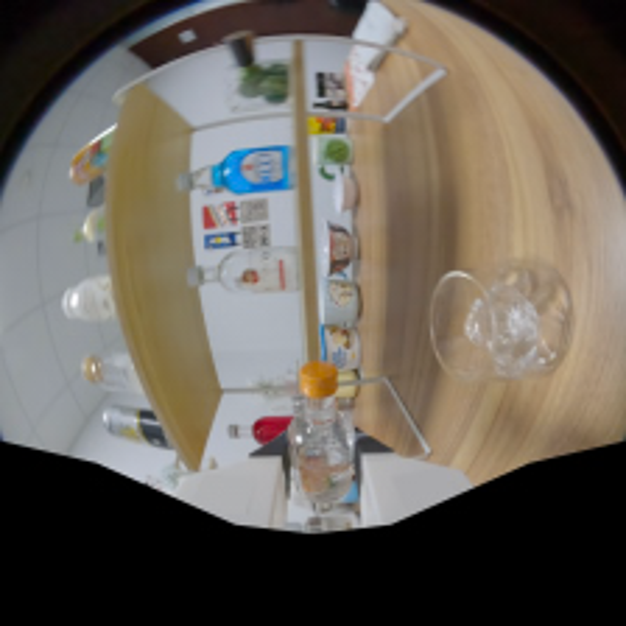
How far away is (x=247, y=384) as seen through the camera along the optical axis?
173.2 centimetres

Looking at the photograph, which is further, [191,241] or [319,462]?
[191,241]

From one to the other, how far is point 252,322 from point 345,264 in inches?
66.18

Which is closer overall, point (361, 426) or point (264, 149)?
point (264, 149)

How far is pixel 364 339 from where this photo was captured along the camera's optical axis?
0.60 metres

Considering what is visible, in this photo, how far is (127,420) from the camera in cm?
23.4

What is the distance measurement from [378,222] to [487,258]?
293 millimetres

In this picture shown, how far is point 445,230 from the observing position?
0.23 metres

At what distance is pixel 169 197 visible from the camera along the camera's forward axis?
0.24 metres

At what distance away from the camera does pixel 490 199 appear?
147 mm

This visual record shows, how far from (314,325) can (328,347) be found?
17.27 inches

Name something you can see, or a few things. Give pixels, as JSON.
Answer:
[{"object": "orange cap", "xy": [319, 378]}, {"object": "small clear bottle", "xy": [322, 445]}, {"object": "green plant", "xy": [261, 82]}, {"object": "wooden counter", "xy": [504, 169]}, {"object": "stemless glass", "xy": [501, 325]}]

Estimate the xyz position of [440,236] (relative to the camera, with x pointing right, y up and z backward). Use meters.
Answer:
(0.145, 0.090, -0.242)

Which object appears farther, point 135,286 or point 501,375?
point 135,286

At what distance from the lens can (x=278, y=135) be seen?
161.6 centimetres

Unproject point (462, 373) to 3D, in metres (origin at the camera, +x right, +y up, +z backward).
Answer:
(0.090, -0.035, -0.125)

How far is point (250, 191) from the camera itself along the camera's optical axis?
0.17 meters

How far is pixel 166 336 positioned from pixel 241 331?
197.5 centimetres
